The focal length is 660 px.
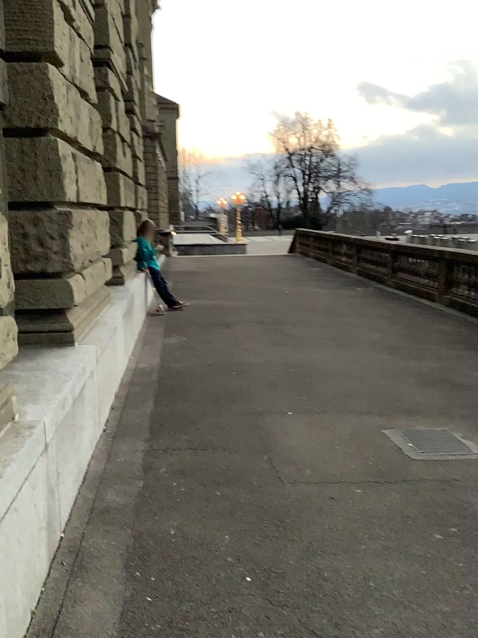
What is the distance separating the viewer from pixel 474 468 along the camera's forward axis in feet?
14.8

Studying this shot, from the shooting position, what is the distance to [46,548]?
116 inches

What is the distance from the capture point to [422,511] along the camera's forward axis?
384 cm

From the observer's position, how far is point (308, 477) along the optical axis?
4.29m

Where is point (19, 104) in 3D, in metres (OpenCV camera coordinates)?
(-1.51, -1.47, 4.47)

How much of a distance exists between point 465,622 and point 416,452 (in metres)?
1.97

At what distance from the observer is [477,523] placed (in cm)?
371

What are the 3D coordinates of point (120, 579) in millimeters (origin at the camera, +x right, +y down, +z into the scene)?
(-551, 1210, 3099)

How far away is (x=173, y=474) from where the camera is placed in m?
4.29

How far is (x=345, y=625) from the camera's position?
110 inches

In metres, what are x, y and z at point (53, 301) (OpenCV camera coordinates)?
(-1.34, -0.13, 4.74)

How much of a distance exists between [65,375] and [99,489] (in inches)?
28.7

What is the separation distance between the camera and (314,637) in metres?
2.71

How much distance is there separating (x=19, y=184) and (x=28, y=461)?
2458 millimetres

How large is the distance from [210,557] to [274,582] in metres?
0.38

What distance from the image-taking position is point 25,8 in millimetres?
4542
